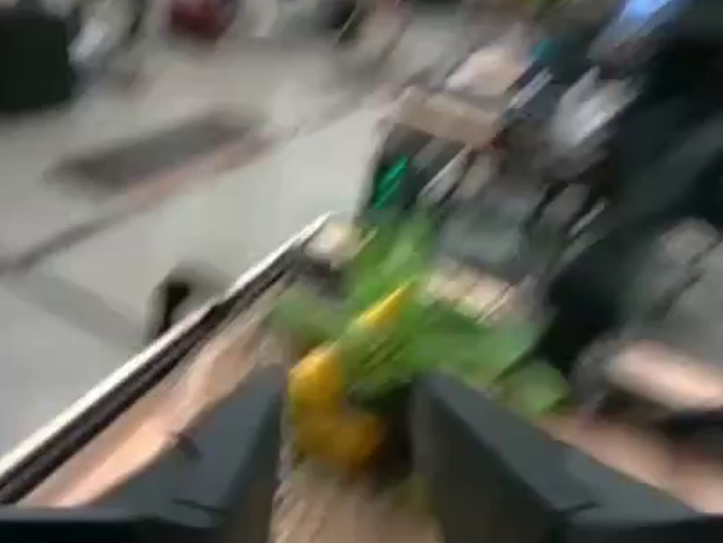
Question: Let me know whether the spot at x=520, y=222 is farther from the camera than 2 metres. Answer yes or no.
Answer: yes

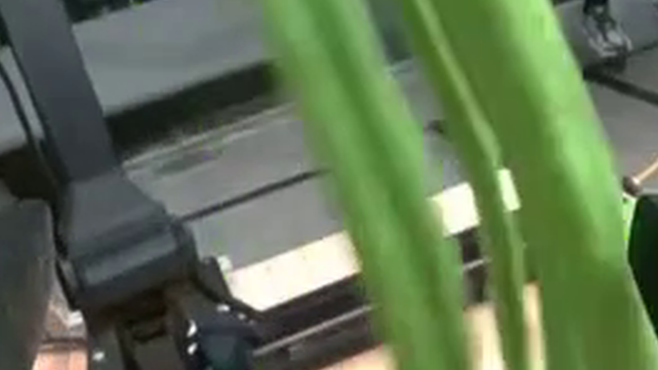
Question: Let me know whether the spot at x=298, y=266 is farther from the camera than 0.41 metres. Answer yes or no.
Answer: yes

